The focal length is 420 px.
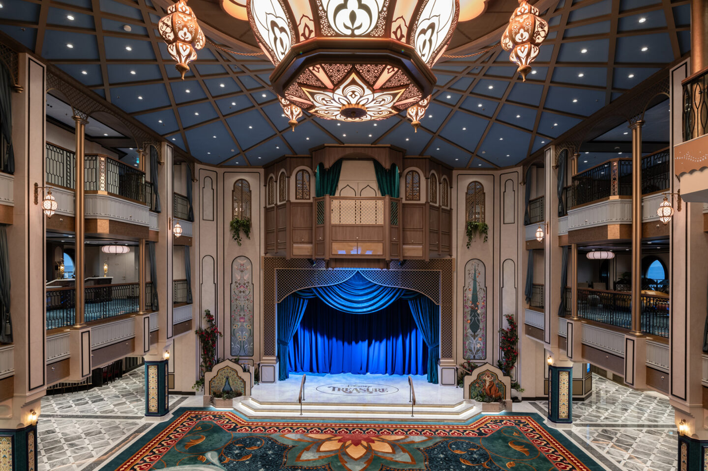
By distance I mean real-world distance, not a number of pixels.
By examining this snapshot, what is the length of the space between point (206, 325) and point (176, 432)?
135 inches

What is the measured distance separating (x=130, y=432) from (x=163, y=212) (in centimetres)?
520

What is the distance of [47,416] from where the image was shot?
1078cm

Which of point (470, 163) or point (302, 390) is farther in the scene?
point (470, 163)

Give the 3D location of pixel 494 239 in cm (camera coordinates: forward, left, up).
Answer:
(1281, -431, -12)

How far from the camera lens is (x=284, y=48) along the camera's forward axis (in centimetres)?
214

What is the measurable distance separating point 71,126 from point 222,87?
4.56 metres

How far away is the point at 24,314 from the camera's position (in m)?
6.16

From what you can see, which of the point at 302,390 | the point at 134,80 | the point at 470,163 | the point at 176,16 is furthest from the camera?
the point at 470,163

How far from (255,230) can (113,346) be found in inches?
213

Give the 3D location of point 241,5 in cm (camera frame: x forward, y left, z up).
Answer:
(455, 123, 251)

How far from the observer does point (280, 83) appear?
2229 mm

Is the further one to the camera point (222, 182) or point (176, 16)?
point (222, 182)

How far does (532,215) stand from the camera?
11945 mm

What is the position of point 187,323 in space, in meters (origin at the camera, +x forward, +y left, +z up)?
(11.80, 4.70, -2.49)

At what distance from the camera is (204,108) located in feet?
31.5

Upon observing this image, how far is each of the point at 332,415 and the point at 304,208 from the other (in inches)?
217

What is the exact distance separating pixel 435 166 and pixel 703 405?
27.1 ft

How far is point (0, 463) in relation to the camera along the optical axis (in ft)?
20.6

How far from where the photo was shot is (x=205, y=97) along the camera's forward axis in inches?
363

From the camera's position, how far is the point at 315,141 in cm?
1161

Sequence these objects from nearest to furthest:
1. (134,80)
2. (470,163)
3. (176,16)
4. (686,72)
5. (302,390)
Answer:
(176,16), (686,72), (134,80), (302,390), (470,163)

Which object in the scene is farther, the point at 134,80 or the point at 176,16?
the point at 134,80
